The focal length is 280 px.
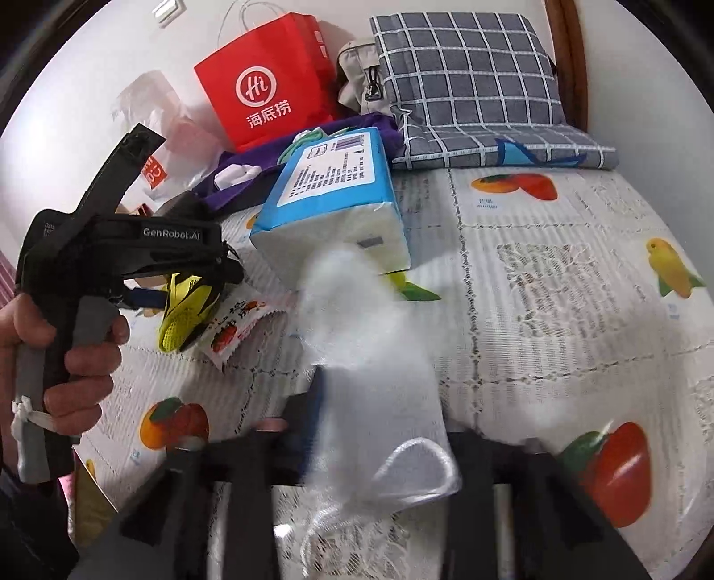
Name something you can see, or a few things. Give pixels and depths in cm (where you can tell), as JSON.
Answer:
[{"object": "snack packet", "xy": [232, 330], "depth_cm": 16.8}, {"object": "drawstring", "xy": [422, 441]}, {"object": "checked cushion", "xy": [469, 80], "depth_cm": 27.2}, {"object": "pouch", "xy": [187, 307], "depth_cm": 17.8}, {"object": "red paper bag", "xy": [263, 84], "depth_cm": 35.5}]

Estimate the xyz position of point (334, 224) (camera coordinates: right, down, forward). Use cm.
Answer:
(-1.6, -4.4, 14.8)

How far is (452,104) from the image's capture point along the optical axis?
296 millimetres

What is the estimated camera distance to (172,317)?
0.17 metres

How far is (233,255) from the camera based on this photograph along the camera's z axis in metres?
0.26

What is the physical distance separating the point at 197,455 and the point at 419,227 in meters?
0.20

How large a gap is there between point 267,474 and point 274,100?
53.9cm

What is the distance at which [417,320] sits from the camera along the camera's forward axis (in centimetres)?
14.9

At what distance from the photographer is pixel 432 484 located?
68mm

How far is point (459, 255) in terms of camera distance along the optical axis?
173 millimetres

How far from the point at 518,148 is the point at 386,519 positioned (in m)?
0.32

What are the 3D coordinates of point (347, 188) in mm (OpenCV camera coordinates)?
(-8, -67, 150)

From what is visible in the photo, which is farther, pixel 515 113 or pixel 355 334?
pixel 515 113

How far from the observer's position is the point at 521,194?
0.20 meters

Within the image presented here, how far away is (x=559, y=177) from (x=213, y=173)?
21.92 inches

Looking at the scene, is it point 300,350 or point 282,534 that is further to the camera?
point 300,350

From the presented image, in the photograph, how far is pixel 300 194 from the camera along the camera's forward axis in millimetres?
162

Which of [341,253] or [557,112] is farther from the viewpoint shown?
[557,112]
